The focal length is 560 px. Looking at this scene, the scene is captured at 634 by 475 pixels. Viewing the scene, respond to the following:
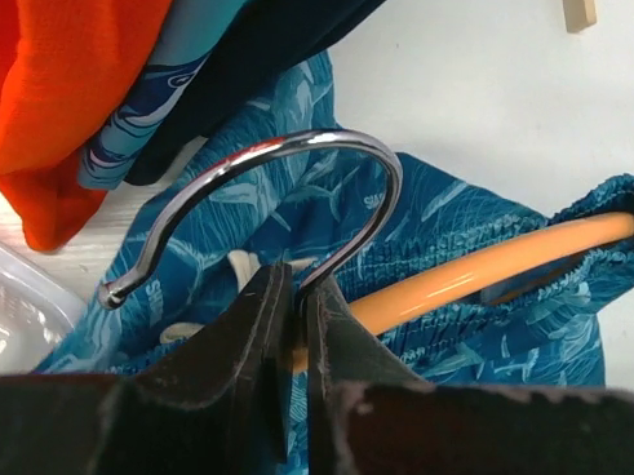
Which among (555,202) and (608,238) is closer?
(608,238)

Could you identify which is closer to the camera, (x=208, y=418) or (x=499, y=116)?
(x=208, y=418)

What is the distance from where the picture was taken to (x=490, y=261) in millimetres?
169

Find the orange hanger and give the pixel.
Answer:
(488, 267)

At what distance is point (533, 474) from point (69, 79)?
141mm

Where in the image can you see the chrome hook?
(280, 150)

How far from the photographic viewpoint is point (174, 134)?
11.13 inches

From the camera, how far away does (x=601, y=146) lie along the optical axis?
1.628 feet

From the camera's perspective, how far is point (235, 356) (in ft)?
0.282

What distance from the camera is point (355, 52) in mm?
413

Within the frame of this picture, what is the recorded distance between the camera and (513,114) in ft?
1.518

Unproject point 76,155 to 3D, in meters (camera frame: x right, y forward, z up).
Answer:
(-0.123, 0.286, 0.042)

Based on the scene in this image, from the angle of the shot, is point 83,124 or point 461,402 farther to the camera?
point 83,124

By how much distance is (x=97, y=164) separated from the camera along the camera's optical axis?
0.267 meters

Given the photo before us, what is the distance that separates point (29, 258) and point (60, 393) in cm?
33.3

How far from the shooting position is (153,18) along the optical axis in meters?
0.134

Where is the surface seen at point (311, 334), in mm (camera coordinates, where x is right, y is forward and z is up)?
(-1, 95, -16)

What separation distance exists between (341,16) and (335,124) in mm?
207

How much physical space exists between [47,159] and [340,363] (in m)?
0.173
